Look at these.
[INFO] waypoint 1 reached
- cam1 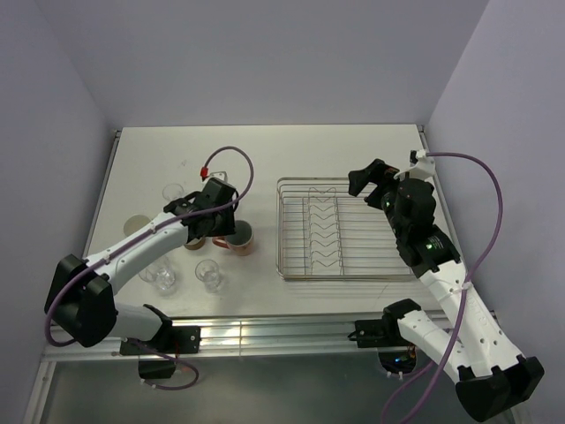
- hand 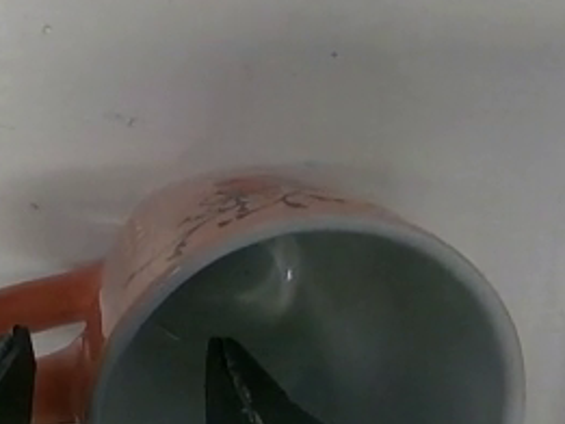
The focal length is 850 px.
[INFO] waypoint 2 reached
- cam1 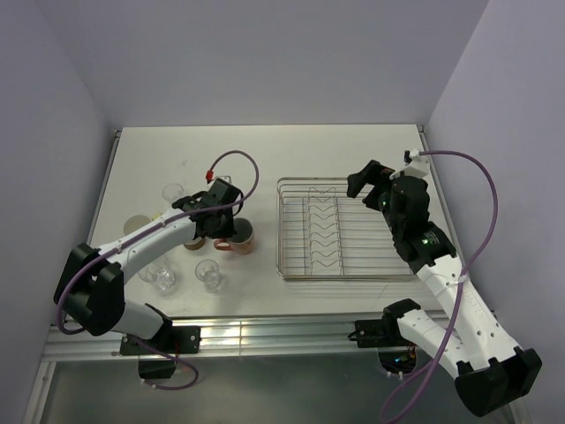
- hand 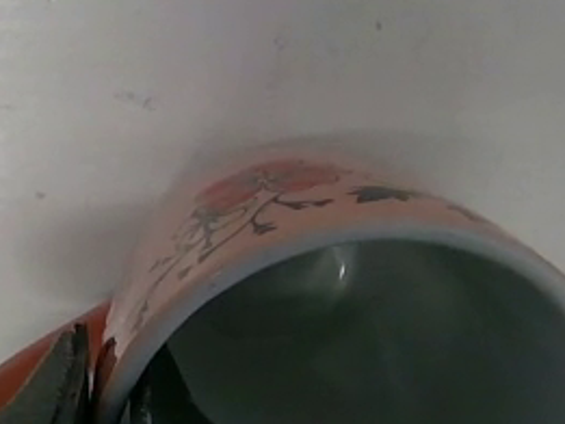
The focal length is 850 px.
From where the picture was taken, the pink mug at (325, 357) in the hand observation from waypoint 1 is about 8.7 in away.
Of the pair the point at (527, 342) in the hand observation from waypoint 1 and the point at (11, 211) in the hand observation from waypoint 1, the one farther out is the point at (527, 342) in the hand observation from waypoint 1.
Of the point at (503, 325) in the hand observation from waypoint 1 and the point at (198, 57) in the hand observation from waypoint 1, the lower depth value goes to the point at (503, 325) in the hand observation from waypoint 1.
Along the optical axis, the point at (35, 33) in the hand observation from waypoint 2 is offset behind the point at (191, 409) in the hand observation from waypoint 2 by 3.6 in.
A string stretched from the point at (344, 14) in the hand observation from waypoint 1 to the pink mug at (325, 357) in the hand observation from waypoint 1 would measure 3.7 in.
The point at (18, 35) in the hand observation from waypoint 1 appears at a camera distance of 8.6 in.
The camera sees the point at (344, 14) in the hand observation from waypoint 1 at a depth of 9.5 in.
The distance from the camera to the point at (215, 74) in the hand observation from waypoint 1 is 9.3 in.
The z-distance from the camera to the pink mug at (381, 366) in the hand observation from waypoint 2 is 7.6 in.
